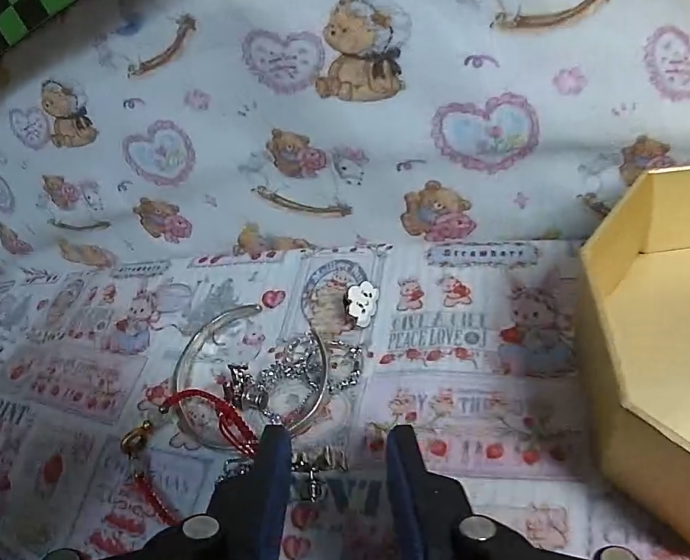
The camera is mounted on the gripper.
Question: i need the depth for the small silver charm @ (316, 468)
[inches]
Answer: 5.4 inches.

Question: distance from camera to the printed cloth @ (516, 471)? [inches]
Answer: 4.6 inches.

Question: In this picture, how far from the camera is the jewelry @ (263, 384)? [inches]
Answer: 6.5 inches.

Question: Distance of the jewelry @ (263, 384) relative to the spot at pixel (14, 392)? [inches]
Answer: 5.9 inches.

